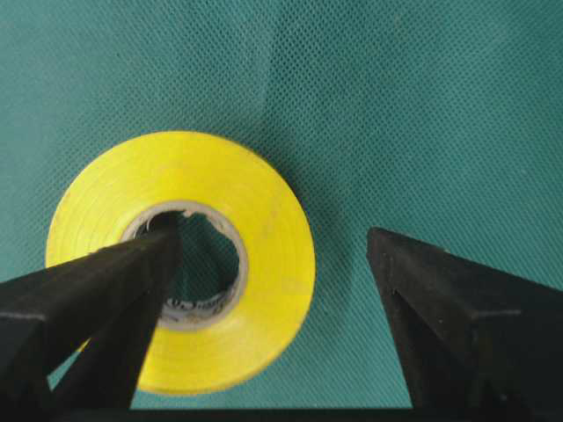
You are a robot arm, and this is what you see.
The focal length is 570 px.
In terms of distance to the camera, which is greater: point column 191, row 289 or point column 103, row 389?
point column 191, row 289
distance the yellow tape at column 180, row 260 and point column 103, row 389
~6.1 cm
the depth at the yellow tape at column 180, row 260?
~17.3 cm
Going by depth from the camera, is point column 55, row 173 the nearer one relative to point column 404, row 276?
no
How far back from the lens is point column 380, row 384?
~18.3 cm
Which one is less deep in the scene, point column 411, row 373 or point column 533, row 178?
point column 411, row 373
